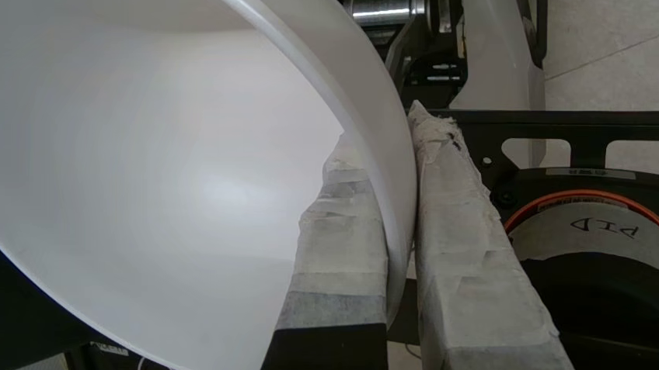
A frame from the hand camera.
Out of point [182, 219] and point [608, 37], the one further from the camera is point [608, 37].
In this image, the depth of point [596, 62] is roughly 104.6 centimetres.
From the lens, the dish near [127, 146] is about 19.5 centimetres away.
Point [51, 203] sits 18.8 centimetres from the camera.
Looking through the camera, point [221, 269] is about 20.3 centimetres away.
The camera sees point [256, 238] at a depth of 20.2 centimetres.
